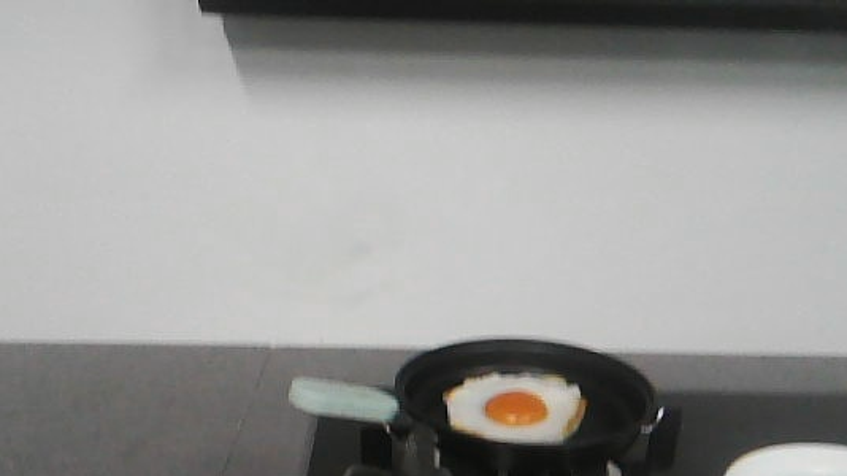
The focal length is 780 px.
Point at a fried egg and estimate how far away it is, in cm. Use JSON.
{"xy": [522, 408], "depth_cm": 48.9}
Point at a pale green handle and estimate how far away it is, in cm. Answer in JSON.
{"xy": [325, 397], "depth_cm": 42.5}
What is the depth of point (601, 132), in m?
0.703
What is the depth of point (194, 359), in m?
0.750
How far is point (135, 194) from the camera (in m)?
0.723
